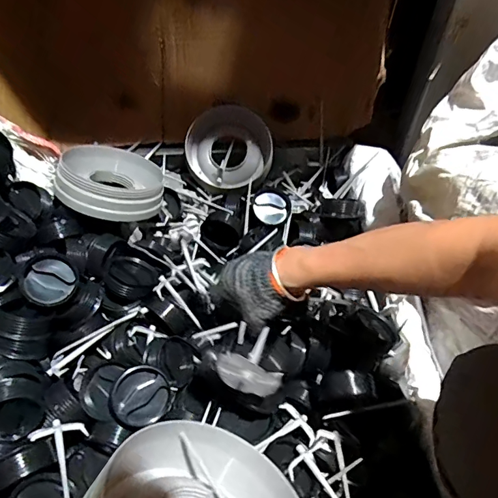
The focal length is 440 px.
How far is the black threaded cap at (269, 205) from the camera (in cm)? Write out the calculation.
Endpoints: (252, 207), (291, 207)
Actual size: about 6.9 cm
Apparent size = 291 - 252 = 39 px
Depth = focal length * actual size / apparent size = 440 * 6.9 / 39 = 77.8 cm
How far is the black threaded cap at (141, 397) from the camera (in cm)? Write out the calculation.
Endpoints: (109, 397), (174, 397)
Actual size: about 7.5 cm
Apparent size = 174 - 109 = 65 px
Depth = focal length * actual size / apparent size = 440 * 7.5 / 65 = 50.8 cm
